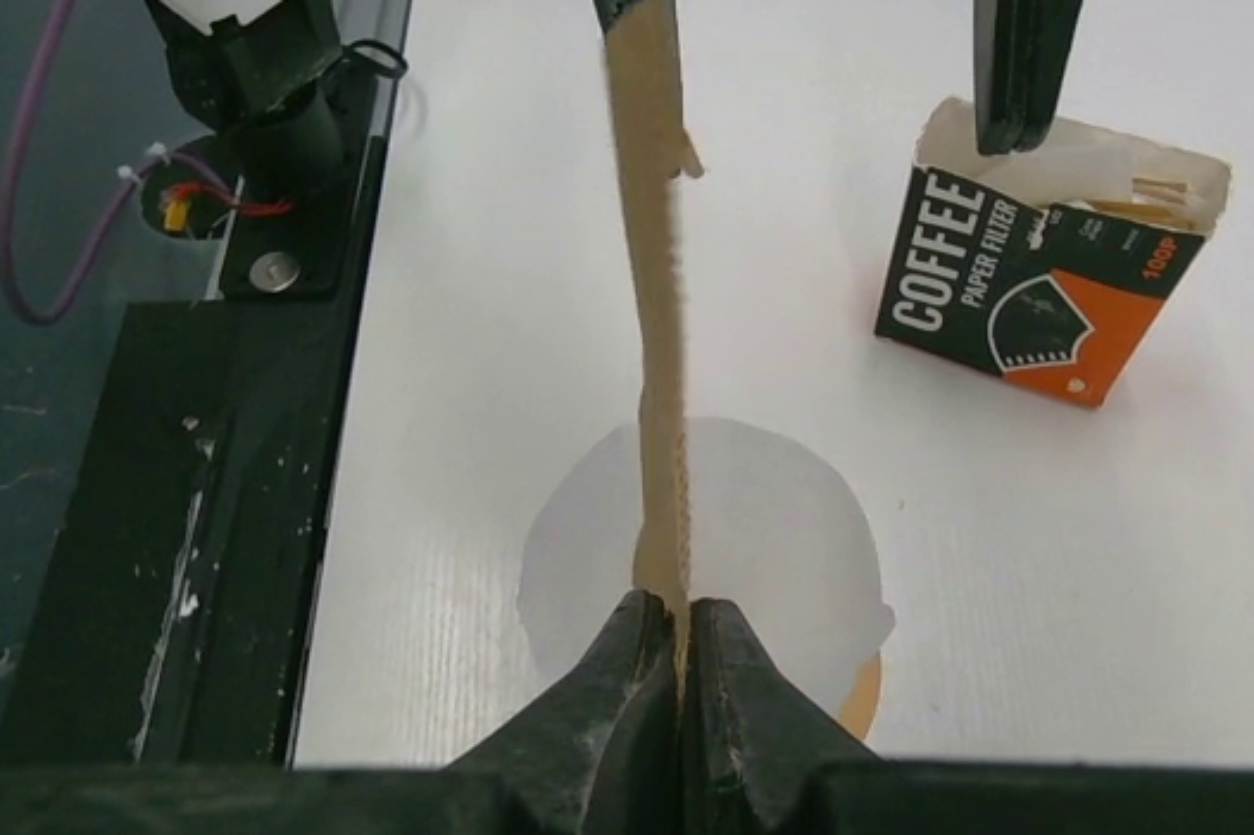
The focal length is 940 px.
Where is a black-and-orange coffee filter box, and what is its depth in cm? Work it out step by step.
Position in the image: (1038, 260)
Endpoints: (901, 215), (1175, 288)
Apparent size = sqrt((1175 - 901)**2 + (288 - 215)**2) = 284 px
Physical size ~ 13.1 cm
Distance from the camera = focal length * physical size / apparent size = 940 * 13.1 / 284 = 43.4 cm
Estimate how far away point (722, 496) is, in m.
0.29
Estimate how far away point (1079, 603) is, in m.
0.47
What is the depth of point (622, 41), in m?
0.12
